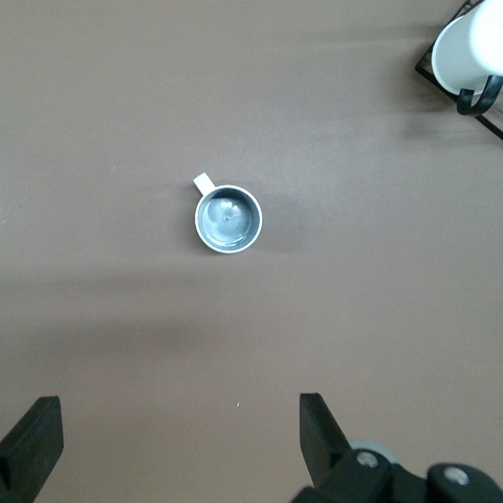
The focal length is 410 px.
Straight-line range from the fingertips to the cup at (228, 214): 16.9 inches.
